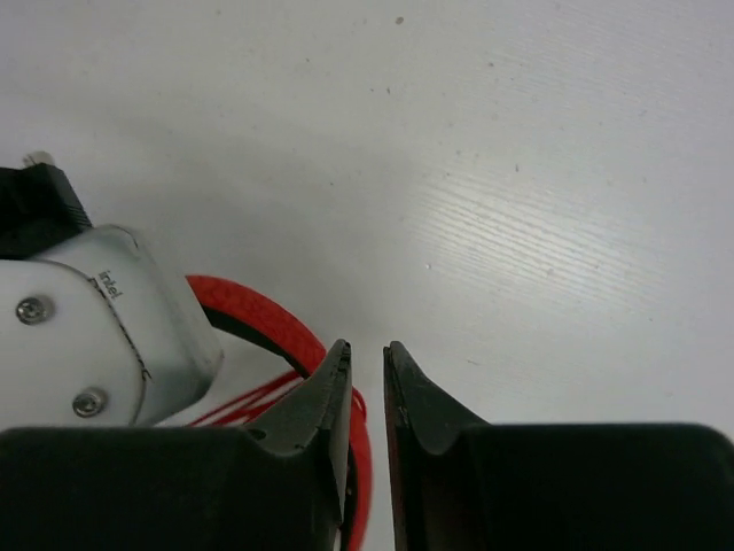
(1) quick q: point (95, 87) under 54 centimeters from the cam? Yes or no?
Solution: yes
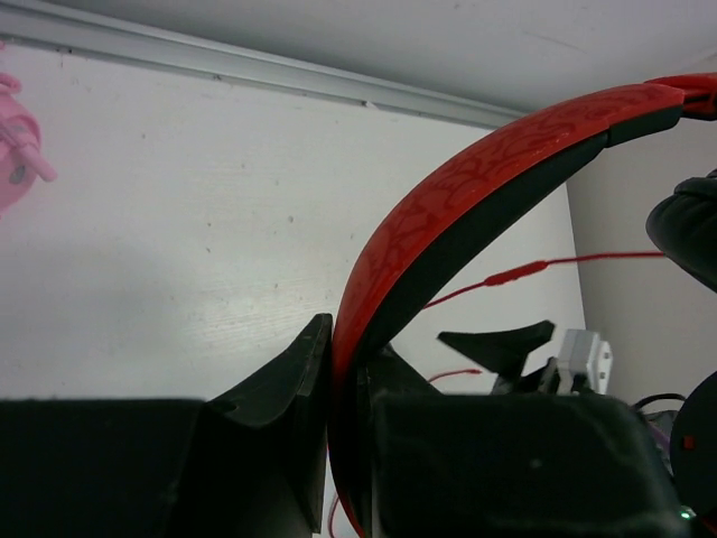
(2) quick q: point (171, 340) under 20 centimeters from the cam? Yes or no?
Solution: no
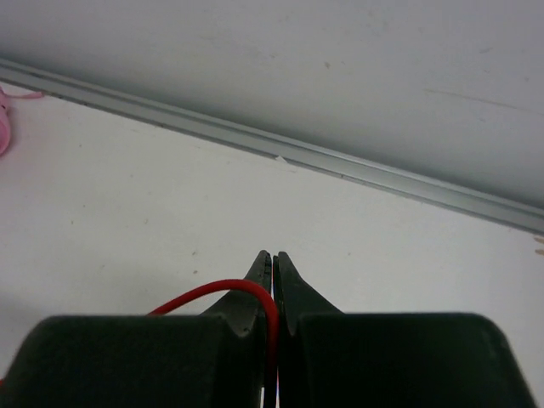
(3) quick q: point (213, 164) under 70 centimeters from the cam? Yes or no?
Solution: yes
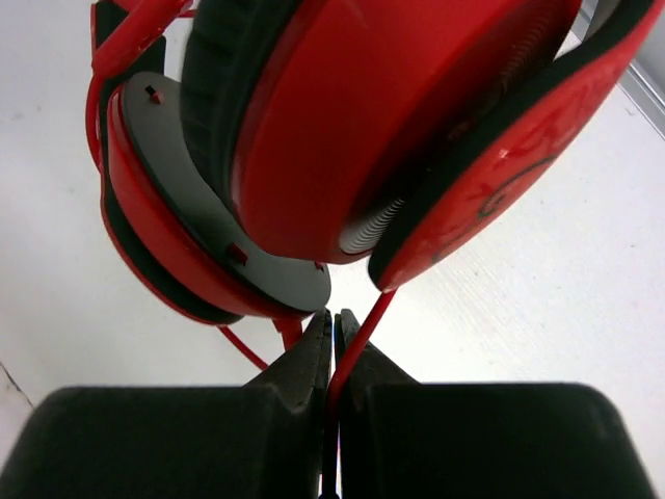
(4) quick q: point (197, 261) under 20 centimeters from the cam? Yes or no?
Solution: yes
